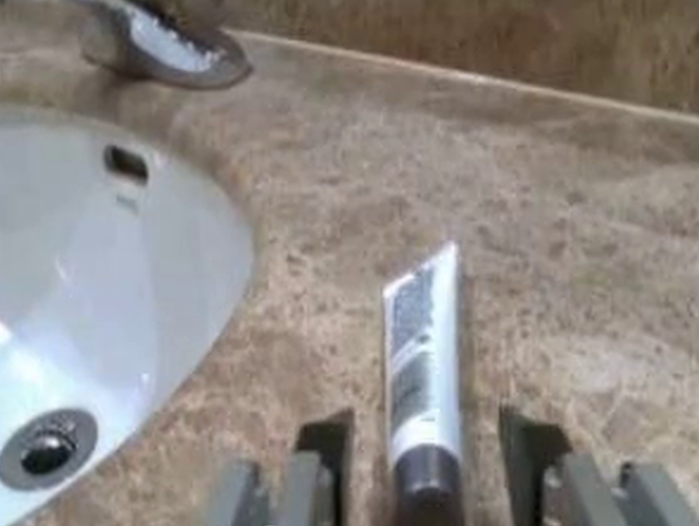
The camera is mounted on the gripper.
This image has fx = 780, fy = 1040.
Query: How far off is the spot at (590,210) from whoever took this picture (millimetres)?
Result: Roughly 347 millimetres.
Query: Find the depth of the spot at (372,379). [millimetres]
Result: That's 278 millimetres.
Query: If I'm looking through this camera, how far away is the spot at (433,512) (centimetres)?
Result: It's 20.8 centimetres away.
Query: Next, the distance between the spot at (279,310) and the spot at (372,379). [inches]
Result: Roughly 2.2 inches.
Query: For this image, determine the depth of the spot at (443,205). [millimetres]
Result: That's 365 millimetres.
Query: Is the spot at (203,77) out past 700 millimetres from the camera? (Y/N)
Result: N
